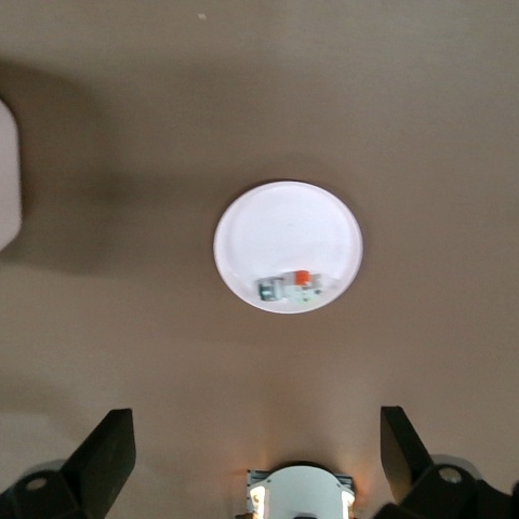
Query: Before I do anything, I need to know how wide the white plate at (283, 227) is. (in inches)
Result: 7 in
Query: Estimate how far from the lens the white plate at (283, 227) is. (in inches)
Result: 21 in
